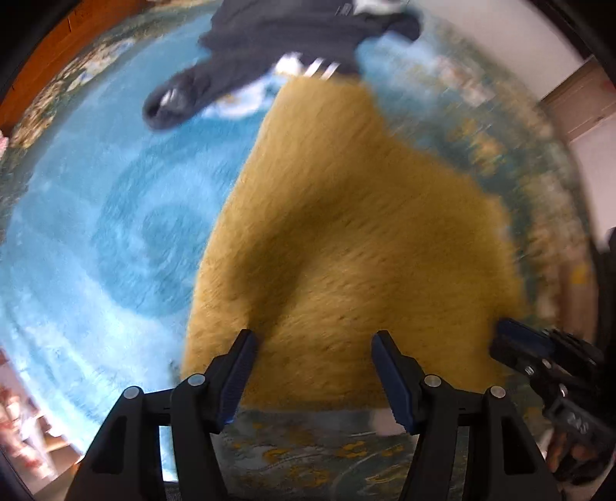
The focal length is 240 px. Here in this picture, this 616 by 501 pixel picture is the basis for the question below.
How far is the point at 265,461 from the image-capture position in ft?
0.48

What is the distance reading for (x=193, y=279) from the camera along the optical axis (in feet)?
0.55

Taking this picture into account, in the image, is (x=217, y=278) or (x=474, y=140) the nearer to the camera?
(x=217, y=278)

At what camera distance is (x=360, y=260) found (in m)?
0.14

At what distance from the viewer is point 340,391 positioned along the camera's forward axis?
125mm

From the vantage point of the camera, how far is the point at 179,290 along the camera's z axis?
0.539 feet

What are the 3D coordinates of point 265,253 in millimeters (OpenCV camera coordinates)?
(-26, -10, 131)

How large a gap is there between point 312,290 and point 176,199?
14.8 centimetres

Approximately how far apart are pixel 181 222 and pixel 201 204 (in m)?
0.02

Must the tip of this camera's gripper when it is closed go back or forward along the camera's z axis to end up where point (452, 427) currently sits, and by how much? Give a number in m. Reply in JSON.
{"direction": "back", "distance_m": 0.082}

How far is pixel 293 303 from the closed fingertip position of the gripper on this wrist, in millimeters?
20

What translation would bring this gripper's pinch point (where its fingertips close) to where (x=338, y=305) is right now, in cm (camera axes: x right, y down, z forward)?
(1.6, -1.5, 0.5)

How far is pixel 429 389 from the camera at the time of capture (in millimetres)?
67

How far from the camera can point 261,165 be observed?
132mm

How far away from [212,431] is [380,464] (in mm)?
189

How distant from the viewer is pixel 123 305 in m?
0.15

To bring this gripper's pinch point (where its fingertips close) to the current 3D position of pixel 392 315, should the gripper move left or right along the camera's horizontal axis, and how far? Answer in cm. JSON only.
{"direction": "right", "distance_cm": 5.1}

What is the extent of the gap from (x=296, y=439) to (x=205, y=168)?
0.25 m

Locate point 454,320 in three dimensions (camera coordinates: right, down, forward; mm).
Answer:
(102, 35, 145)

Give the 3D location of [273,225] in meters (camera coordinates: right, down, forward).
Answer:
(-0.022, -0.026, 0.132)

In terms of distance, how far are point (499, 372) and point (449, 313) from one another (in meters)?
0.09

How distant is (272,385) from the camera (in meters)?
0.12

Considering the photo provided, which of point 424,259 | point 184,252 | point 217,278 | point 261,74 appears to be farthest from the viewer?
point 261,74

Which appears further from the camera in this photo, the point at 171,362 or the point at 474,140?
the point at 474,140

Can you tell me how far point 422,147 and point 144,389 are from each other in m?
0.38

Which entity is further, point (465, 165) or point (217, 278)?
point (465, 165)

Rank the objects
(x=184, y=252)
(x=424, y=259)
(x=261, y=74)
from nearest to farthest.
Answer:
(x=424, y=259) < (x=184, y=252) < (x=261, y=74)
